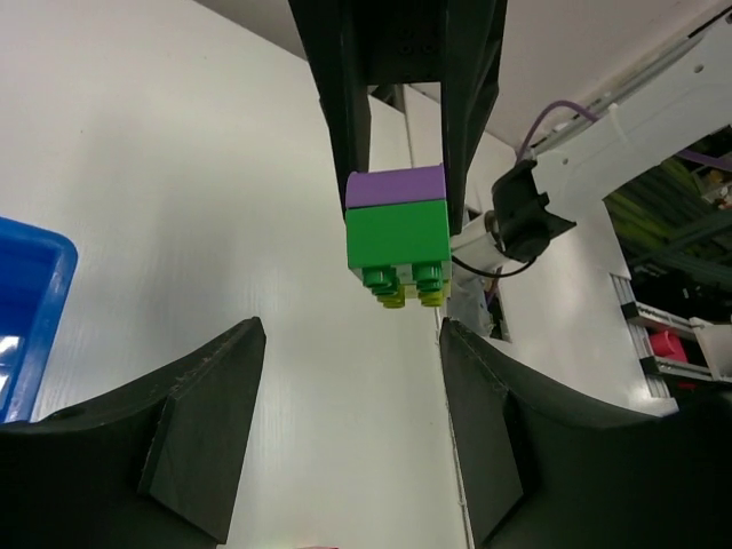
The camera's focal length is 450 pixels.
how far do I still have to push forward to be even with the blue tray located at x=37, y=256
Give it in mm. 84
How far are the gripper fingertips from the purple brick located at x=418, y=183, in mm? 53
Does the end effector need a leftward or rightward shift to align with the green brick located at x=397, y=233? right
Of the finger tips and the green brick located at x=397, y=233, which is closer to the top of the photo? The green brick located at x=397, y=233.
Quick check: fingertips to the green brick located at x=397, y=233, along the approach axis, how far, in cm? 1.4
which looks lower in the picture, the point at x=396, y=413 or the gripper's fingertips The point at x=396, y=413.
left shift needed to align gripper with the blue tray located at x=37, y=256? Yes.
